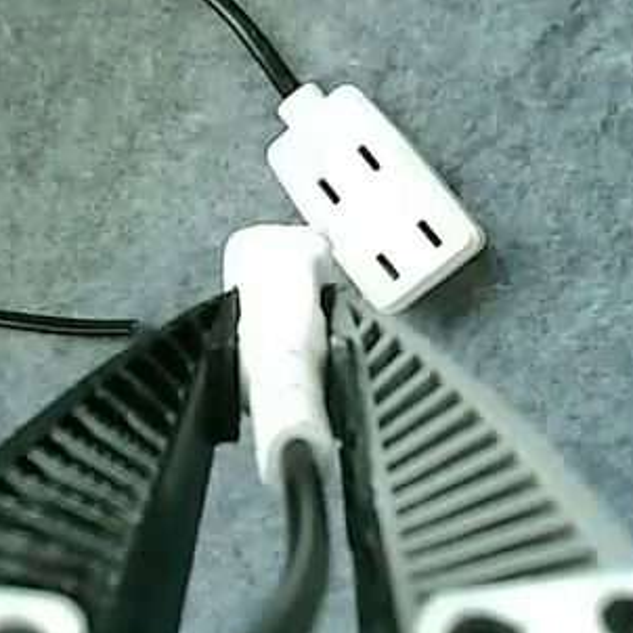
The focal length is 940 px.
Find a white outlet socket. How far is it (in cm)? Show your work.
Location: (372, 200)
Opposite edges: (292, 99), (439, 282)
Apparent size = √((439 - 292)² + (282 - 99)²) = 235 px
True size ≈ 5.5 cm
Depth = focal length · true size / apparent size = 940 · 5.5 / 235 = 22.0 cm
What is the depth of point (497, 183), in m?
0.223
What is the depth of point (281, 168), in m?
0.219
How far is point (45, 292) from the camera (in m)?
0.263
